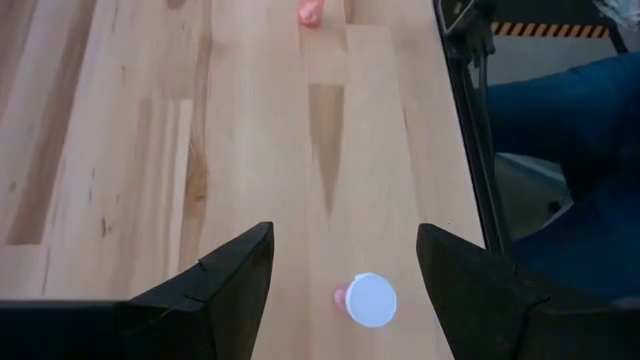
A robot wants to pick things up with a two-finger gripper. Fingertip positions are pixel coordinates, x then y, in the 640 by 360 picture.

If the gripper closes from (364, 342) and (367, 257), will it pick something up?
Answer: Yes

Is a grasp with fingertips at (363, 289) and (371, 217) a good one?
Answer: No

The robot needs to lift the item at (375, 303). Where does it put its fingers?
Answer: [[354, 339], [362, 260]]

